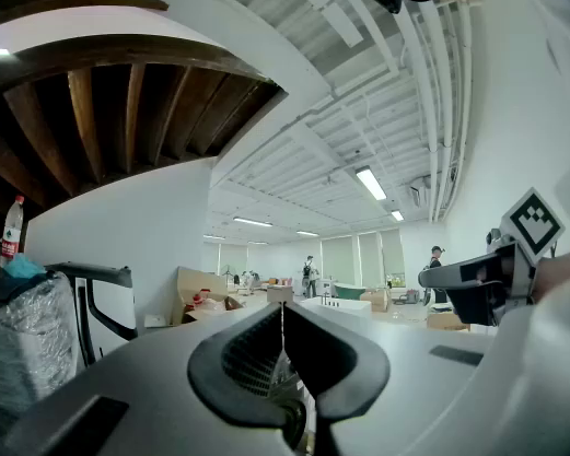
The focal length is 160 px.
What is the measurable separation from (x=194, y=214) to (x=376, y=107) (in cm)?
222.2

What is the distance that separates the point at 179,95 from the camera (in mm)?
788

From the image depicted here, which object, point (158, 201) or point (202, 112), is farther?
point (158, 201)

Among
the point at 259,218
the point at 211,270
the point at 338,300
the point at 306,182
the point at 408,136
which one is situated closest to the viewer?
the point at 408,136

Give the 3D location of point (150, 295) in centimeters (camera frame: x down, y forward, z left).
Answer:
(63.9, 120.8, 123.3)

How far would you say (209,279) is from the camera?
1646 millimetres

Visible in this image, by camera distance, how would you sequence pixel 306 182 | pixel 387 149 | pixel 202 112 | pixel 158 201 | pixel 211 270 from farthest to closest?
pixel 211 270 → pixel 306 182 → pixel 387 149 → pixel 158 201 → pixel 202 112

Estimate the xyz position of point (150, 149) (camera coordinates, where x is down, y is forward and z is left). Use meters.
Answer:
(-0.656, 1.060, 1.121)

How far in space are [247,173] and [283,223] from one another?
285.2 centimetres

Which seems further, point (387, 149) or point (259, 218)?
point (259, 218)

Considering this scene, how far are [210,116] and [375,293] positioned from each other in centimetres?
525.5

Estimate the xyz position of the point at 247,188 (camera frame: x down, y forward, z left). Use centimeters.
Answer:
(-73.5, 297.9, 69.2)

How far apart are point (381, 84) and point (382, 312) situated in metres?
5.072

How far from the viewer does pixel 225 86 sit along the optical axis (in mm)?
910

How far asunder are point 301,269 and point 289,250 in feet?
2.731

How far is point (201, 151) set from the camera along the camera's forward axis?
5.308ft

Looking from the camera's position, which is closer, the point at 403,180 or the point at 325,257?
the point at 403,180

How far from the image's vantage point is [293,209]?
12.807 ft

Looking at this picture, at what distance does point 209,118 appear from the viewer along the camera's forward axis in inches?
46.63

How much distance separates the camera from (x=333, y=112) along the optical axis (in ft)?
4.593

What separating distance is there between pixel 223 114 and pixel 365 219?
5.081 meters

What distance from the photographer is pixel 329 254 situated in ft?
19.638

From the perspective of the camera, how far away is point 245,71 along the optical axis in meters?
0.722
